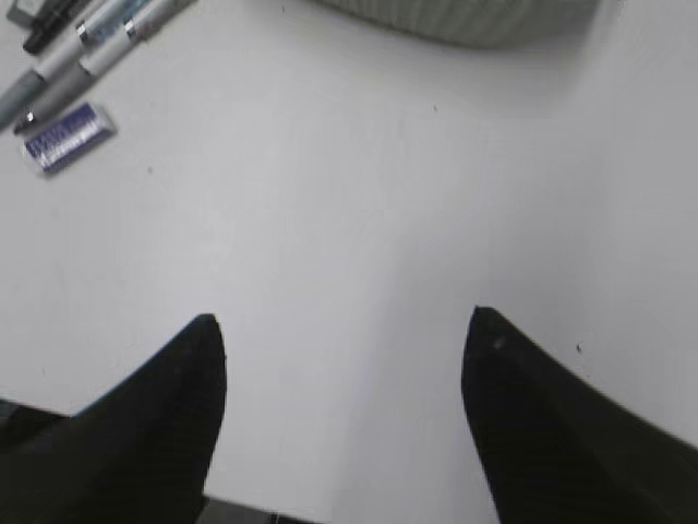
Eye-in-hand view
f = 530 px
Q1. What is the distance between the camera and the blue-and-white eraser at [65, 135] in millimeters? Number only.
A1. 293

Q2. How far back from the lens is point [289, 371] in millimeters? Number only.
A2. 303

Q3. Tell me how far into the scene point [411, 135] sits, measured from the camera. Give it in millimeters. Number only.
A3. 306

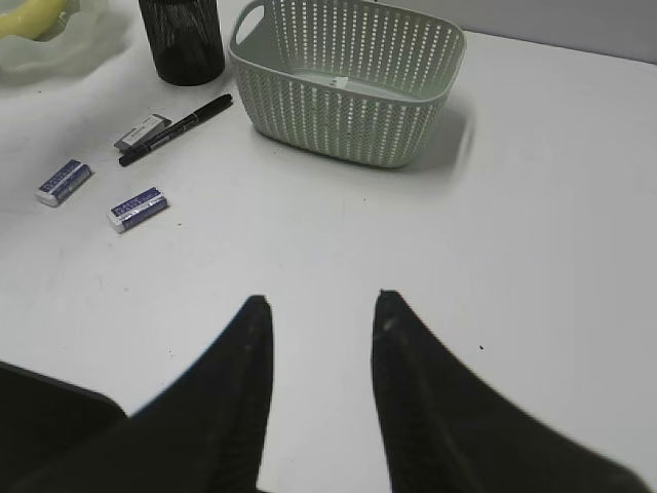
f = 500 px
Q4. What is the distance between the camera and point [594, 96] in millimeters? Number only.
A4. 574

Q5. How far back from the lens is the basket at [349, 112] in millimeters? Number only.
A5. 429

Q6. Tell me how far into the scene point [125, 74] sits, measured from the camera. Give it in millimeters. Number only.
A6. 566

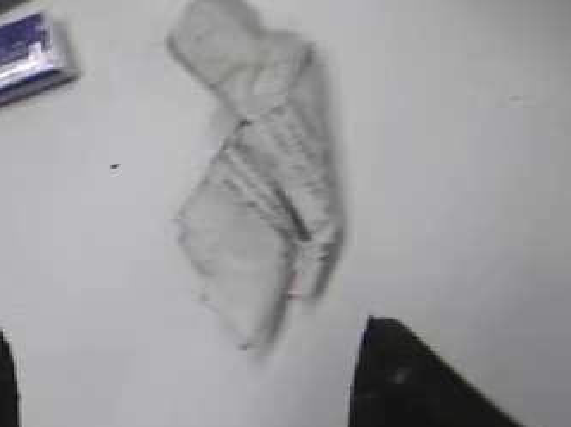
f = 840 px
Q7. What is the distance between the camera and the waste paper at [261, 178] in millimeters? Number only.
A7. 238

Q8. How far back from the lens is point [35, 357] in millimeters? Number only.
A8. 247

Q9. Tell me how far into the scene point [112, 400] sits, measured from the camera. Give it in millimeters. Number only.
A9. 245

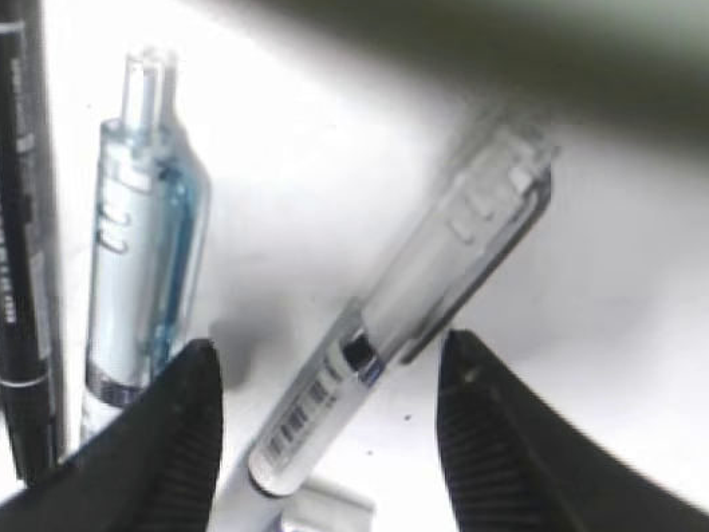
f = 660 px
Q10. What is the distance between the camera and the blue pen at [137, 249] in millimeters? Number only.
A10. 103

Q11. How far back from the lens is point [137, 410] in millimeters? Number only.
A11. 91

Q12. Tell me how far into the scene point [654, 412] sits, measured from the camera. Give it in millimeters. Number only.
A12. 129

